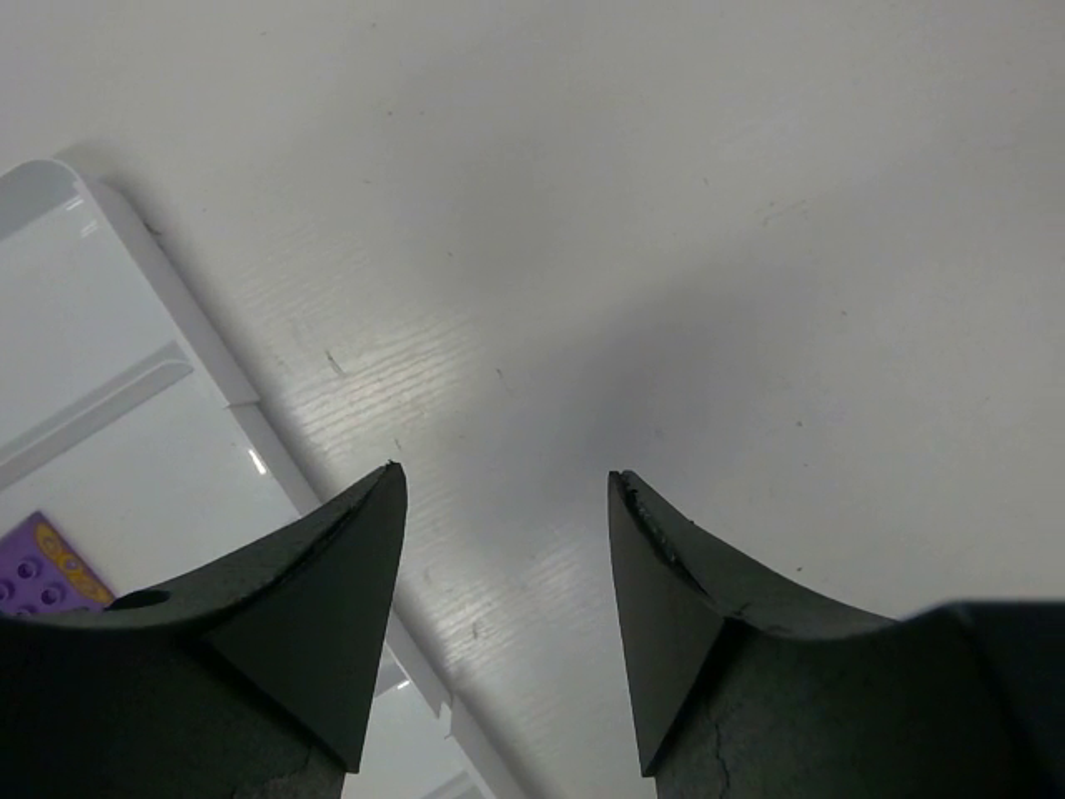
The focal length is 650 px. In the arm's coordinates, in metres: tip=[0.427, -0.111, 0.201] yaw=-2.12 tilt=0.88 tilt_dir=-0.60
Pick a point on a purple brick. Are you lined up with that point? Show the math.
Purple brick: pixel (45, 578)
Going straight down, the gripper lands at: (497, 437)
Gap right in the image: about -0.211 m
Gap up in the image: about -0.067 m
Image right, in the arm's axes = (cos(yaw), sin(yaw)) = (cos(-2.12), sin(-2.12)) = (-0.522, -0.853)
Image up, in the arm's axes = (-sin(yaw), cos(yaw)) = (0.853, -0.522)
Move = gap right * image right + gap up * image up = -0.211 * (-0.522, -0.853) + (-0.067) * (0.853, -0.522) = (0.053, 0.215) m
New position = tip + move = (0.427, -0.111) + (0.053, 0.215) = (0.480, 0.104) m
Length of the move = sqrt(0.053^2 + 0.215^2) = 0.221 m
Lined up (within 0.02 m)? 0.221 >= 0.02, so no
